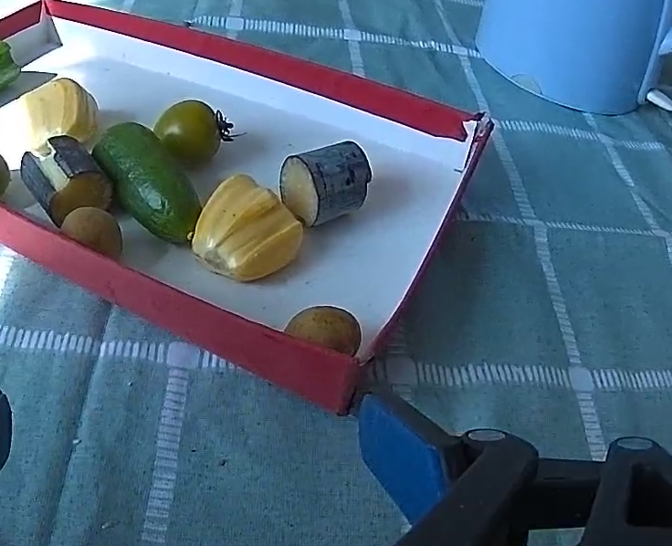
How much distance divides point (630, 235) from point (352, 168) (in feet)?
0.585

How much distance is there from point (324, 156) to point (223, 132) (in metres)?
0.062

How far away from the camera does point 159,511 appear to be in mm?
223

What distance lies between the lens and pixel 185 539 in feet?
0.714

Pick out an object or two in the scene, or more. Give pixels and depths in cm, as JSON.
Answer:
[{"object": "red tray", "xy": [102, 267], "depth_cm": 26.2}]

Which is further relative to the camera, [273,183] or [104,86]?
[104,86]

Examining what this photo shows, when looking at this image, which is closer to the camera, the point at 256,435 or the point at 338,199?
the point at 256,435

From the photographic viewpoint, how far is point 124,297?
0.270 meters

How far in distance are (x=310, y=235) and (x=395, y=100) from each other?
0.345 ft

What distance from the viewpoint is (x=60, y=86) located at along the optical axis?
1.113 feet

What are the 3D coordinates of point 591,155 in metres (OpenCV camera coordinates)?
(0.177, -0.076, 0.441)

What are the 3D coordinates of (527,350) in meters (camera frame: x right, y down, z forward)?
(0.089, 0.035, 0.306)

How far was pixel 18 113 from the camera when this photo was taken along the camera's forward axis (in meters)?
0.367

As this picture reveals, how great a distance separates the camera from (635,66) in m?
0.469

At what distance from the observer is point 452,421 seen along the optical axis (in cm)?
27.2

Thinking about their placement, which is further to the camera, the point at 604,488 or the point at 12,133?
the point at 12,133

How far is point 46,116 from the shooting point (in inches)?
13.14

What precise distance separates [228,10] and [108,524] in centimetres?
41.2
